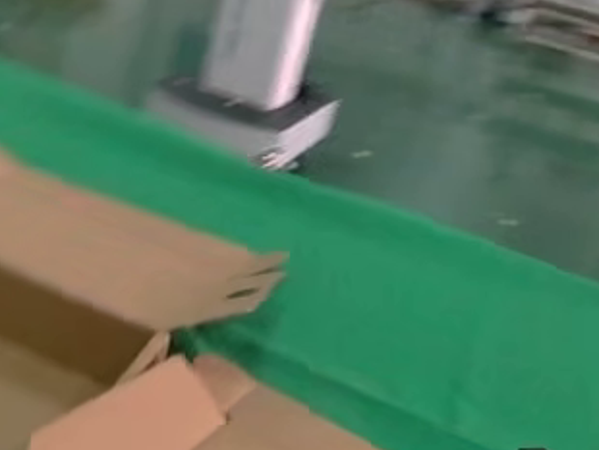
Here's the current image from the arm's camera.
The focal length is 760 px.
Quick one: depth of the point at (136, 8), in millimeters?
4486 millimeters
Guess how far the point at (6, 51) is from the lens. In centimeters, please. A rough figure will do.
339 centimeters
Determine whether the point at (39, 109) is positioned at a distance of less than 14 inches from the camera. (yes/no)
No
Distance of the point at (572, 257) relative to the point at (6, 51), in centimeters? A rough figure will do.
257 centimeters
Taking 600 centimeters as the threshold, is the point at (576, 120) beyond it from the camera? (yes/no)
No
